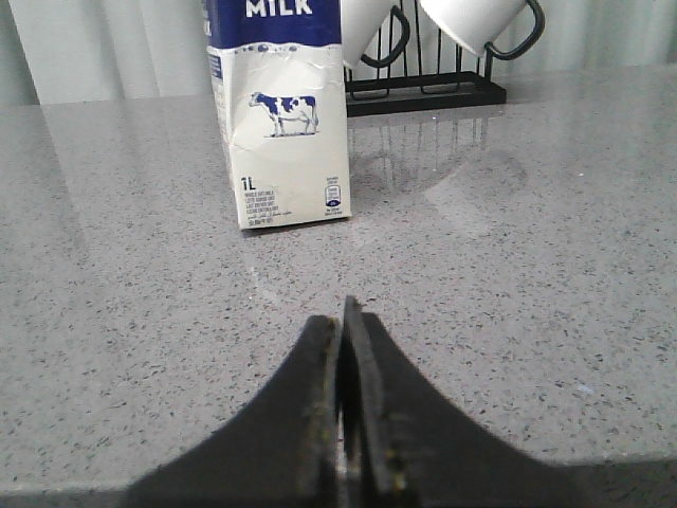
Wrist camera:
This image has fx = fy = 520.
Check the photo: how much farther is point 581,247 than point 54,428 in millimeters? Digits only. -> 95
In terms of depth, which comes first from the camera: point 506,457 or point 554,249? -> point 506,457
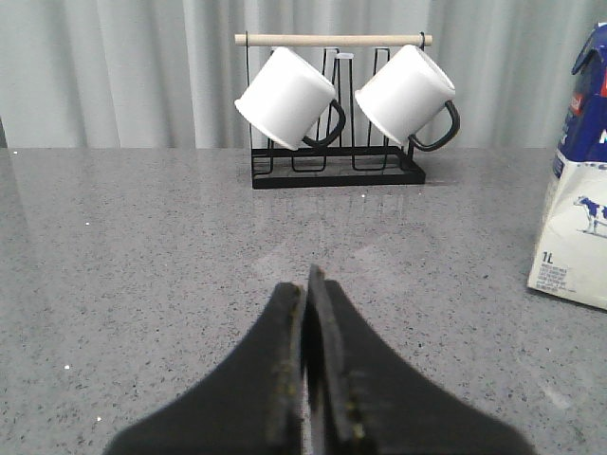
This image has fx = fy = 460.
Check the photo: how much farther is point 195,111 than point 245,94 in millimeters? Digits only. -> 183
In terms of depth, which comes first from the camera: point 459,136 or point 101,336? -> point 101,336
